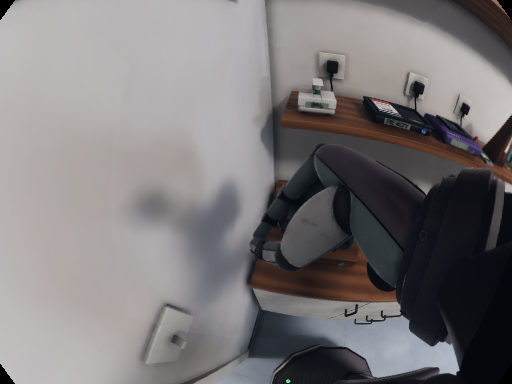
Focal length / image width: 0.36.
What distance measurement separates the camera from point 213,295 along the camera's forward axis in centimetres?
32.0

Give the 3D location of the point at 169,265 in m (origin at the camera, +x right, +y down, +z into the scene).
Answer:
(-0.100, 0.085, 0.187)

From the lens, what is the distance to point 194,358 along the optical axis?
241 mm

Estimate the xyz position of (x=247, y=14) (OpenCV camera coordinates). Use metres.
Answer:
(-0.018, -0.379, 0.267)

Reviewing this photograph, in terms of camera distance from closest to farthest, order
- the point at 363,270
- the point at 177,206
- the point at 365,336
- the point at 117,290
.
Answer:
the point at 117,290 → the point at 177,206 → the point at 363,270 → the point at 365,336

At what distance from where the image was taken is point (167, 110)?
15.4cm

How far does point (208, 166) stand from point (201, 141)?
4.1 cm

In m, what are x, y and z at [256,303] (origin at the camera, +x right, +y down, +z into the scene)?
(0.003, 0.629, 0.918)

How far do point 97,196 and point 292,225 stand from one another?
0.131 meters

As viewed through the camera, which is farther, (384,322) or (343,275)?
(384,322)

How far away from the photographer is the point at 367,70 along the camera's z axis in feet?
1.386

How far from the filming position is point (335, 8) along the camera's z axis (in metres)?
0.310

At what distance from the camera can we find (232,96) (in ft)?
0.957

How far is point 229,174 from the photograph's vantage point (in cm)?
33.5

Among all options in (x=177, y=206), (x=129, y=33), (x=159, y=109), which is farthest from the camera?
(x=177, y=206)

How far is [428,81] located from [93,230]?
0.839 m

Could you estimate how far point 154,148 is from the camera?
148 millimetres

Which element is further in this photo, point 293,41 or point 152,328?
point 293,41

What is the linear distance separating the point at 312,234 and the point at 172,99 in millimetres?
173

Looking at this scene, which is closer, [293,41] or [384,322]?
[293,41]

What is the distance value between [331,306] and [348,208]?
2.434ft

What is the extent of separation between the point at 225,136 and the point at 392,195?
0.902 feet

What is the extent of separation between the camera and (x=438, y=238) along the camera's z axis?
30 mm
